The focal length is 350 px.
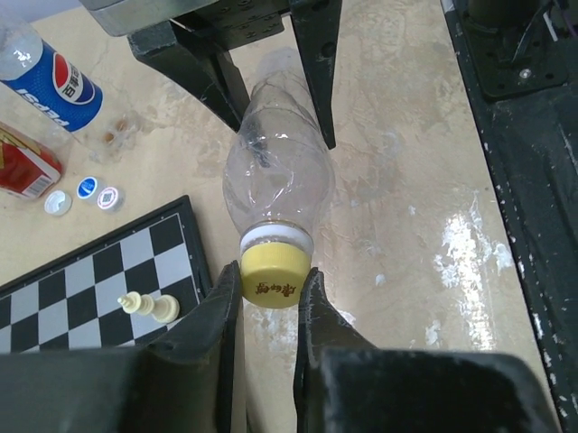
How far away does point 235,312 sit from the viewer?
0.103m

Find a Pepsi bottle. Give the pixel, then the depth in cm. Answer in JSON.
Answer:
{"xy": [45, 77], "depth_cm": 33.0}

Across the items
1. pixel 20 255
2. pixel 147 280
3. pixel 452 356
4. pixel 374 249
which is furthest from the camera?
pixel 20 255

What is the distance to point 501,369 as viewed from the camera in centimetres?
3.3

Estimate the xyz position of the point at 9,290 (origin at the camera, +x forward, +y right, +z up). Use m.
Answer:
(0.387, -0.317, -0.079)

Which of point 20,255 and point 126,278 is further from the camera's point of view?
point 20,255

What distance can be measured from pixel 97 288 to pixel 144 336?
0.081 m

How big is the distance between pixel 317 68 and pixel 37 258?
1.377 ft

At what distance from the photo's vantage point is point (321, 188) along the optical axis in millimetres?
162

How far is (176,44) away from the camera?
0.146 metres

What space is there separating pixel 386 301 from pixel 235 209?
0.615 feet

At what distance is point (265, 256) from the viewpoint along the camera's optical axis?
0.133 meters

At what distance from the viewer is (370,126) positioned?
36.3 centimetres

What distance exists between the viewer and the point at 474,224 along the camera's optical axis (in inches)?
11.86

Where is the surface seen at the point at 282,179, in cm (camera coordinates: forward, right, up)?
(15.5, -0.6, 1.7)

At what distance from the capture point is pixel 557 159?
29.7cm

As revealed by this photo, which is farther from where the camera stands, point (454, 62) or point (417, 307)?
point (454, 62)

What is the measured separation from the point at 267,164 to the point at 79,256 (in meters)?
0.317
